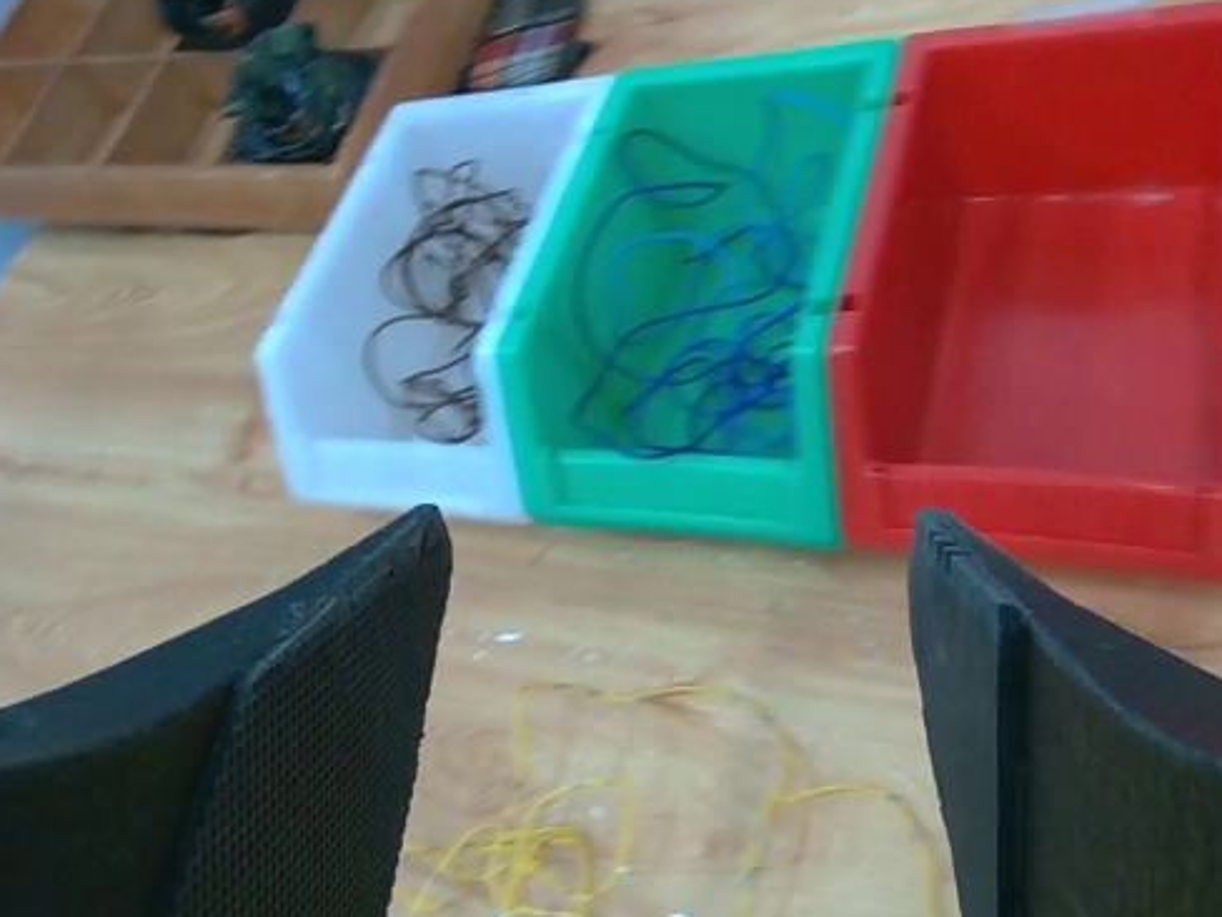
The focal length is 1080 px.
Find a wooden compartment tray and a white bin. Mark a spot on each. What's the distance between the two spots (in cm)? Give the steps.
Wooden compartment tray: at (88, 174), depth: about 60.9 cm
White bin: at (354, 454), depth: about 42.8 cm
Offset in the image plane: about 26.2 cm
Depth offset = 60.9 - 42.8 = 18.1 cm
Total distance = sqrt(offset in the image plane^2 + depth offset^2) = sqrt(26.2^2 + 18.1^2) = 31.8 cm
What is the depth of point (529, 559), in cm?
42.2
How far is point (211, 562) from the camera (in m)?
0.489
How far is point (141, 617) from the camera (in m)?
0.487
